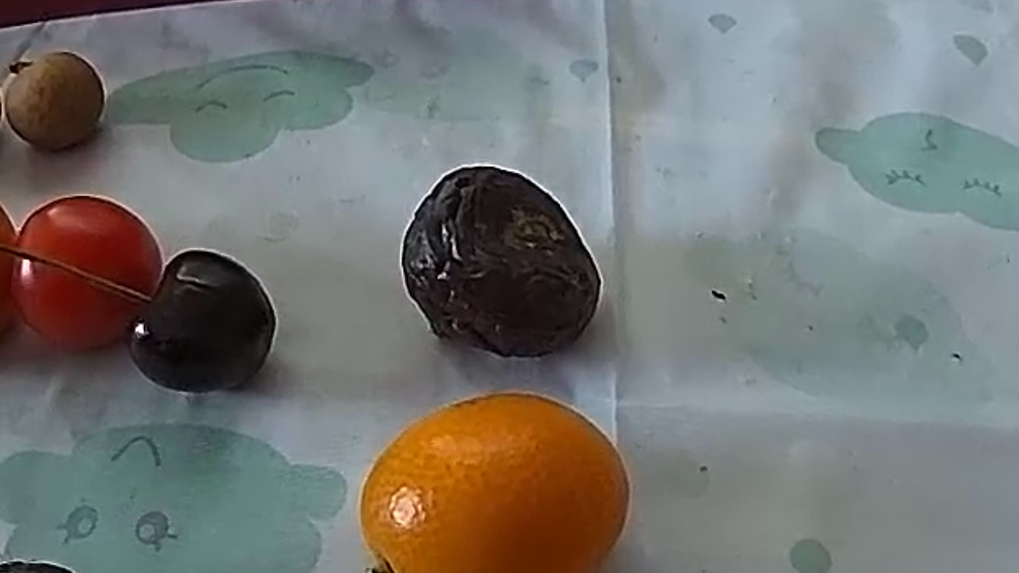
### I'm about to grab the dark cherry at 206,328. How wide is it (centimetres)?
2.4cm

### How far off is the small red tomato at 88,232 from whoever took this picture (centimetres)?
18.6cm

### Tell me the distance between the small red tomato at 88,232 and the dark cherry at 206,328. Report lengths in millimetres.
34mm

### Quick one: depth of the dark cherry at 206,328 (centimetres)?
17.9cm

